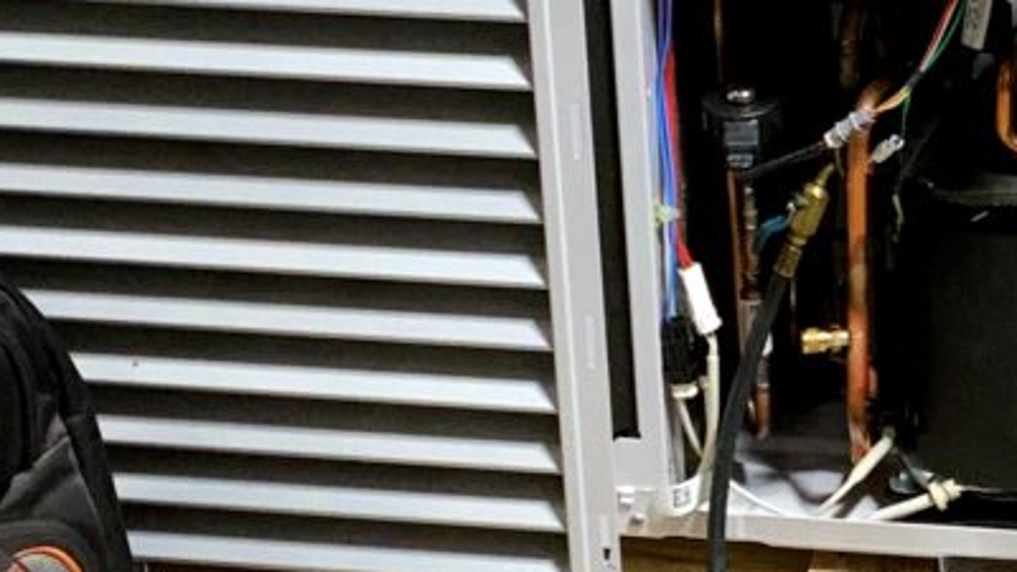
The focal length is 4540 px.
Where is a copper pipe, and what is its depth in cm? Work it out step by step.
Pixel: (855, 250)
Opposite edges: (855, 16), (858, 461)
Apparent size = sqrt((858 - 855)^2 + (461 - 16)^2) = 445 px
Physical size: about 20.8 cm
Depth = focal length * physical size / apparent size = 4540 * 20.8 / 445 = 212.2 cm
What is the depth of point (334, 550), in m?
2.229
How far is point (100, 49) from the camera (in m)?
2.128
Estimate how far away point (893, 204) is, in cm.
213.2
